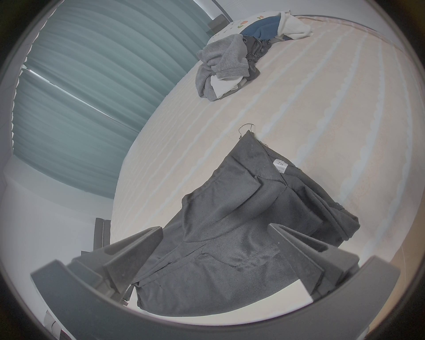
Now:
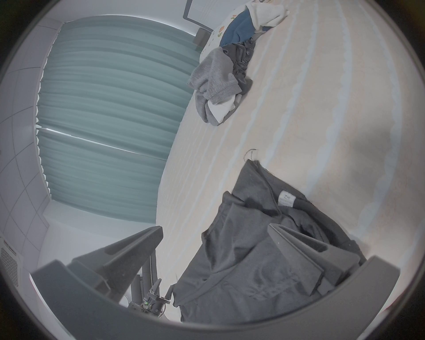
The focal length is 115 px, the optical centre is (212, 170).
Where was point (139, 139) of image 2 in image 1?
[116, 102]
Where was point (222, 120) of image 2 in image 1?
[220, 96]
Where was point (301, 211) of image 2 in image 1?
[292, 176]
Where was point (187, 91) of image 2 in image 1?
[183, 67]
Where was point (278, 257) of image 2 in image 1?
[269, 217]
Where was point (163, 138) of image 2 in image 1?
[141, 108]
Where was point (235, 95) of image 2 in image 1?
[242, 77]
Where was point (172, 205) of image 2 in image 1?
[140, 175]
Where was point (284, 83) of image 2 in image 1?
[290, 81]
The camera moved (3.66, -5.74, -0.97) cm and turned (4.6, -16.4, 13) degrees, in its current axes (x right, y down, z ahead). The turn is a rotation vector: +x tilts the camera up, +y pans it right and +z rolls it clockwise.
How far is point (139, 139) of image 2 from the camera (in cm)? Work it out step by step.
In image 1: (116, 102)
Lens distortion: too large to triangulate
Estimated depth ≈ 135.2 cm
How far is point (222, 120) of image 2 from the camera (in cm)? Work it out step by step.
In image 1: (220, 96)
Lens distortion: too large to triangulate
Estimated depth ≈ 31.1 cm
